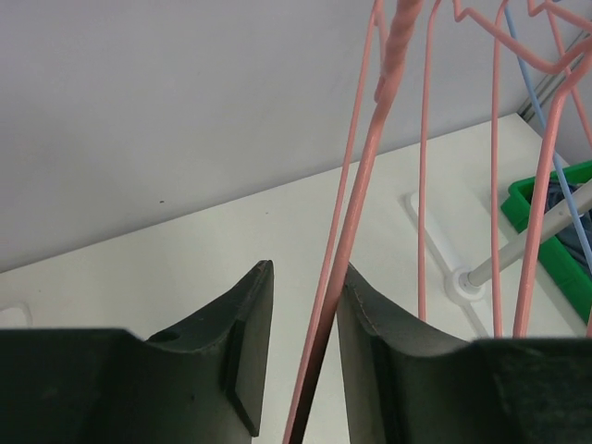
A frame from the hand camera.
Please identify which of the point at x=166, y=176 and the point at x=195, y=430 is nearest the camera.
the point at x=195, y=430

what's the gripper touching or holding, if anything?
it looks like it's got a pink coated wire between its black fingers.

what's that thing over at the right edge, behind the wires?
it's a green container with something dark inside.

Figure out the depth difference between the point at x=537, y=30 and the closer point at x=1, y=188
No need to be exact.
22 cm

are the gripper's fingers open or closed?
partly open

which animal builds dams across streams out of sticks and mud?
a beaver

what depth is the desk at x=185, y=250 at
No need to be exact.
57 cm

